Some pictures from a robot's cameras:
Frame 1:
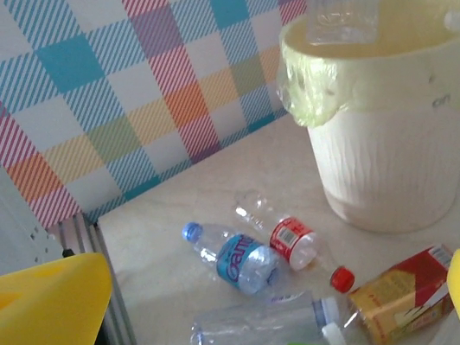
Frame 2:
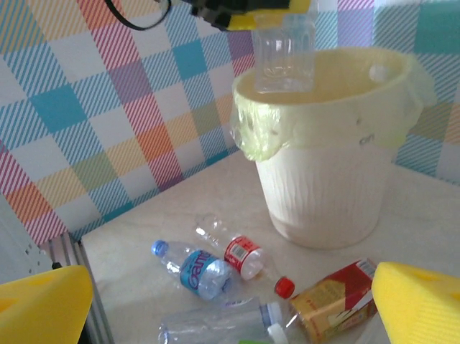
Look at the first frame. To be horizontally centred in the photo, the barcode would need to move left.
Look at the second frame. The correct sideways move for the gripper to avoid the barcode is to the left.
